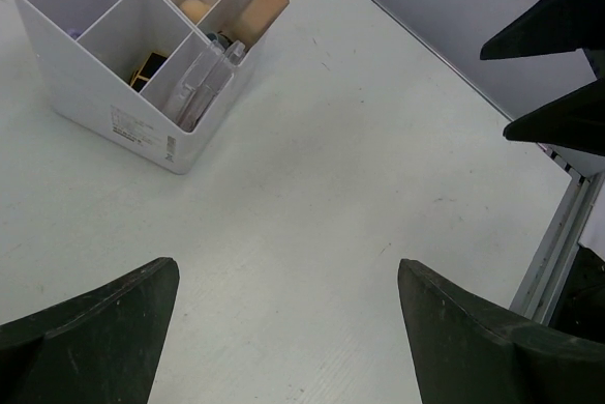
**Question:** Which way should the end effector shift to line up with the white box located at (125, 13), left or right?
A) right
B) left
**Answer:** B

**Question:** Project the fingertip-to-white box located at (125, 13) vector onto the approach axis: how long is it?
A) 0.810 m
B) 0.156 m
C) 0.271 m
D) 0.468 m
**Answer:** C

